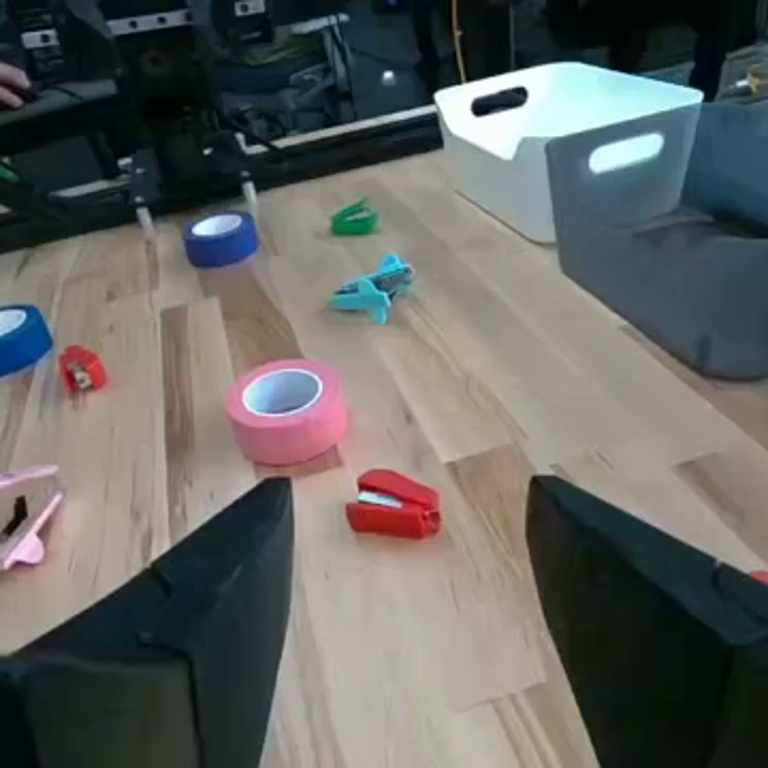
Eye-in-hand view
Which side of the blue tape roll at (3, 340) do I nudge, left or right, so it ends up closer to the middle of the image? Answer in JSON. Answer: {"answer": "left"}
If the blue tape roll at (3, 340) were removed, would the number of items to the left of the gripper, from the camera's view, go down? Answer in JSON. Answer: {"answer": "yes"}
